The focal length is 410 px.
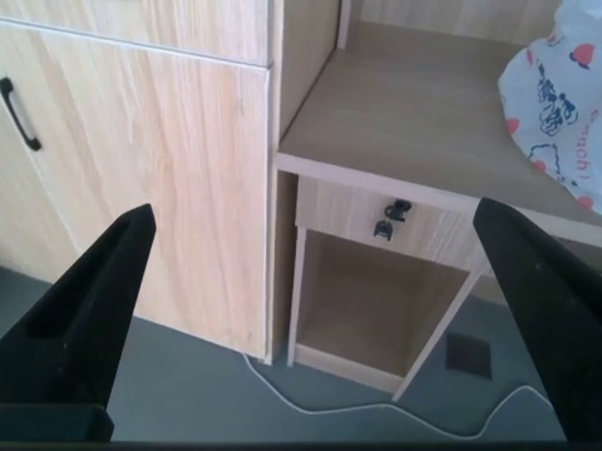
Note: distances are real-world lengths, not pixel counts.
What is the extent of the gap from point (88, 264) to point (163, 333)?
1040 millimetres

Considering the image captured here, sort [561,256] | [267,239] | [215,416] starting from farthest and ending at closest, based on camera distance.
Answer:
[215,416] > [267,239] > [561,256]

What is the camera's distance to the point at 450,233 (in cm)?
56.1

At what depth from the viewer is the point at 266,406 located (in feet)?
3.146

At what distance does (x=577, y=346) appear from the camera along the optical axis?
0.089m

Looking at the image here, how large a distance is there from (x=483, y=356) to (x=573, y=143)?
750 mm

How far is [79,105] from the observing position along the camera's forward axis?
567 mm

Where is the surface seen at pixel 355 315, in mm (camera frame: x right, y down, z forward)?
(130, 220, 1003)

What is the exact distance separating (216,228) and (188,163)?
129 millimetres

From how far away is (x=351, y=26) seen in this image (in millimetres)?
740

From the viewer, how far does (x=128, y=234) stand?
0.110m

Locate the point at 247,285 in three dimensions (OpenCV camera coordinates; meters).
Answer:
(-0.100, 0.113, 0.758)

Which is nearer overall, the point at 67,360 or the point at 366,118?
the point at 67,360

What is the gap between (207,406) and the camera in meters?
0.948

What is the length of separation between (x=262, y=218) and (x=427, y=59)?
0.389 meters

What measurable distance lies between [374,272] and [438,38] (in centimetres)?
56.3

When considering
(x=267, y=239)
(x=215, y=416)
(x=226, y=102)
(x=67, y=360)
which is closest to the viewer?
(x=67, y=360)

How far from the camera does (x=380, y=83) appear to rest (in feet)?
2.144

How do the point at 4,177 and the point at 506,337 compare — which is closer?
the point at 4,177

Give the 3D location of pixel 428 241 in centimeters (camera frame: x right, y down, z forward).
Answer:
(17.5, 2.4, 58.1)

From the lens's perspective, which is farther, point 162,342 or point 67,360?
point 162,342

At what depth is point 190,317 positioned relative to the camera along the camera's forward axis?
3.005ft

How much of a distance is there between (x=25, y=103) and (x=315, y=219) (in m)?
0.469
